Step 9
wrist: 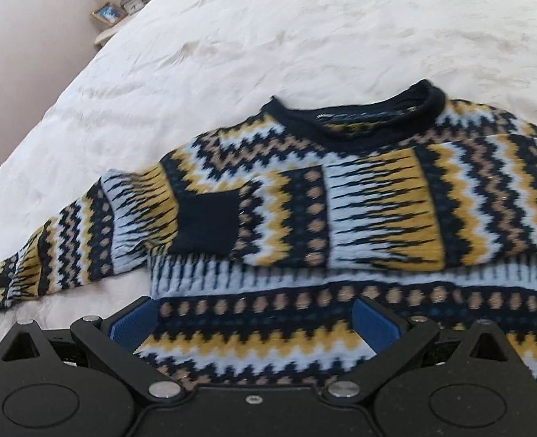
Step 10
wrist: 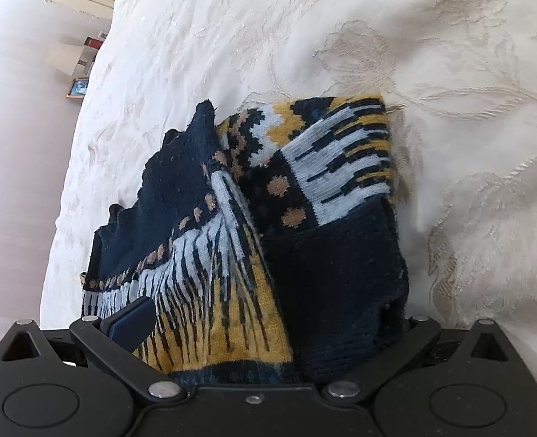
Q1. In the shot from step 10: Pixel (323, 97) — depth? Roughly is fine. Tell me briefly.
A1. Its depth is about 14 cm.

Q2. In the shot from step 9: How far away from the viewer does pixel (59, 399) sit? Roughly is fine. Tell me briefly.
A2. The depth is 4 cm.

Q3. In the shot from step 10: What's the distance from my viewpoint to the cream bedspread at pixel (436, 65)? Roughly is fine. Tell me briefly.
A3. Estimated at 10 cm.

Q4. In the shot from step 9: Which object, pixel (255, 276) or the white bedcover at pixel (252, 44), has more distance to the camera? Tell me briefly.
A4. The white bedcover at pixel (252, 44) is farther.

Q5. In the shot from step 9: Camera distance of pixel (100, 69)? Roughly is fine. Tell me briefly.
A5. Depth: 63 cm.

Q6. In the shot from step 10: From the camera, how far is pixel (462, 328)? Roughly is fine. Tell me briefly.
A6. Its depth is about 9 cm.

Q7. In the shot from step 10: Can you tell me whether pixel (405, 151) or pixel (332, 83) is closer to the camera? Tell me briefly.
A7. Pixel (405, 151), I think.

